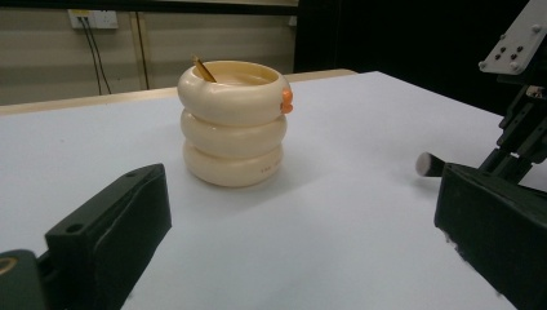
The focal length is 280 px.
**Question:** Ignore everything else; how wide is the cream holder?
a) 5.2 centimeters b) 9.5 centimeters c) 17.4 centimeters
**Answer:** b)

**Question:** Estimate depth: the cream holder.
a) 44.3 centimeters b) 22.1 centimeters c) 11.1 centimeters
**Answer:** b)

